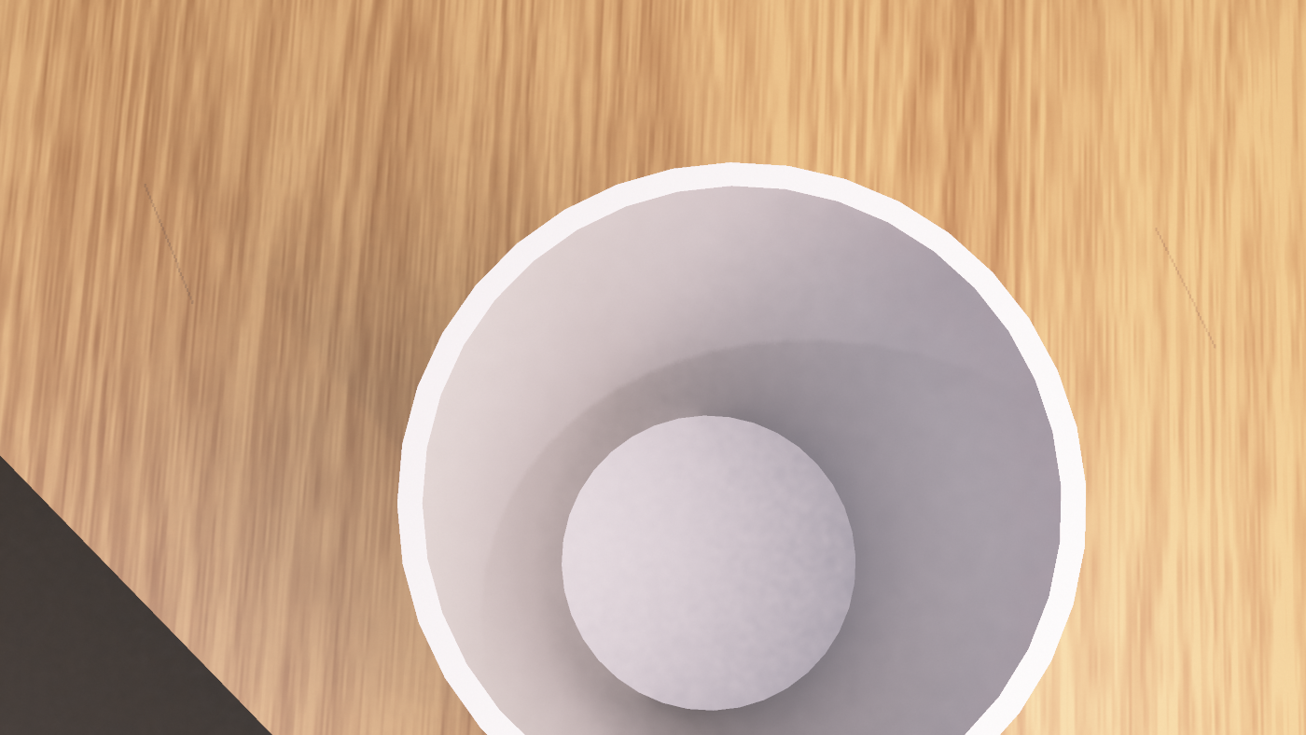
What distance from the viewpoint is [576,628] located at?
32.5 cm

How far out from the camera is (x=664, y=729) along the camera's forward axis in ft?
0.950

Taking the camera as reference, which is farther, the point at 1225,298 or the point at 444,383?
the point at 1225,298

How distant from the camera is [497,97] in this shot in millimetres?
348

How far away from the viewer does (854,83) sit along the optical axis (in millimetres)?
349

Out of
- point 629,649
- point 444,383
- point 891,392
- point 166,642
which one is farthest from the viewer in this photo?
point 629,649

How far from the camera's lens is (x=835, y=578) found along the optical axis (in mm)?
329

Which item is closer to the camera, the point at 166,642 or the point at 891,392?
the point at 166,642

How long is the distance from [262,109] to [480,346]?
0.133 m

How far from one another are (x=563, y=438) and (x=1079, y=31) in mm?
132

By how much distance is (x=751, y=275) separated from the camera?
0.858 ft

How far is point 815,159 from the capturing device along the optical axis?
13.64 inches

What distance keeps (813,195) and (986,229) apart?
12.1cm

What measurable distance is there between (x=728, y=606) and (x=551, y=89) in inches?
4.01

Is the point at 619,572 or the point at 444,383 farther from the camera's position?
the point at 619,572

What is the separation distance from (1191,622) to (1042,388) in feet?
0.406

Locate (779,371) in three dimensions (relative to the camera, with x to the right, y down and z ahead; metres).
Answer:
(0.020, 0.001, 0.301)

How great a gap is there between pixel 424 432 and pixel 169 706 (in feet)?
0.216

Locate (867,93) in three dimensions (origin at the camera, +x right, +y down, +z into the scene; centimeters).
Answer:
(4.0, -5.1, 34.9)

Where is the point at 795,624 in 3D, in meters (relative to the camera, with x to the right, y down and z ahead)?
(0.025, 0.045, 0.327)

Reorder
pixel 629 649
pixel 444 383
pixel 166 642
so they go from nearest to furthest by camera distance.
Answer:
pixel 166 642, pixel 444 383, pixel 629 649

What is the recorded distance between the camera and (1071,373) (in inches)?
13.37

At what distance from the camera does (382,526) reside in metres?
0.334
